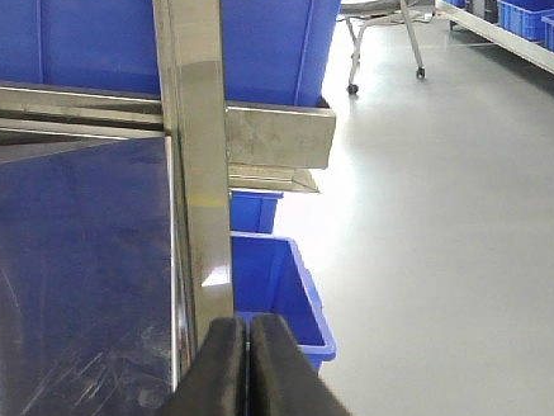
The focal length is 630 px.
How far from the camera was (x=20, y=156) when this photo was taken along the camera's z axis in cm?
59.1

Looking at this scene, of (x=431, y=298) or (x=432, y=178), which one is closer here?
(x=431, y=298)

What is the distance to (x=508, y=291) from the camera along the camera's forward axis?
173.9cm

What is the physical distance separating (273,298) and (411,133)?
5.601 ft

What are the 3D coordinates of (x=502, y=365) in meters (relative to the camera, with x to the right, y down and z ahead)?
(0.511, 0.360, 1.471)

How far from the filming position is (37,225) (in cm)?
47.3

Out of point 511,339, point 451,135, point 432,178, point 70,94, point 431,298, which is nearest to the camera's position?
point 70,94

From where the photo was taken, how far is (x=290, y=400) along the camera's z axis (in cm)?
8.6

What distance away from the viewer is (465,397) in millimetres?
1379

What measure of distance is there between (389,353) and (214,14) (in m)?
1.103

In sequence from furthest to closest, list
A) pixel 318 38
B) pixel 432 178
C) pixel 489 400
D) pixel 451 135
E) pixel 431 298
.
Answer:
pixel 451 135, pixel 432 178, pixel 431 298, pixel 489 400, pixel 318 38

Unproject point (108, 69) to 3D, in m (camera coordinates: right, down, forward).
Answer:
(-0.190, -0.156, 0.694)

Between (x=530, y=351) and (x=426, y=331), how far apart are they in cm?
23.5

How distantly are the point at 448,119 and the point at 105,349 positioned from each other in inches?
110.08

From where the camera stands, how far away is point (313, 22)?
707 mm

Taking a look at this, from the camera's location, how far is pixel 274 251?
1.241 m

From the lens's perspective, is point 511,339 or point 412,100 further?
point 412,100

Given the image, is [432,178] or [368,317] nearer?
[368,317]

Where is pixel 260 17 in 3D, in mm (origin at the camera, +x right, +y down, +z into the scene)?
(-19, -212, 696)

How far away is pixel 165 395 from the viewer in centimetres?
31.9

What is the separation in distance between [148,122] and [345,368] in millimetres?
956

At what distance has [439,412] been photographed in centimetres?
133.7

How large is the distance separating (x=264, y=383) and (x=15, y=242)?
40.2cm
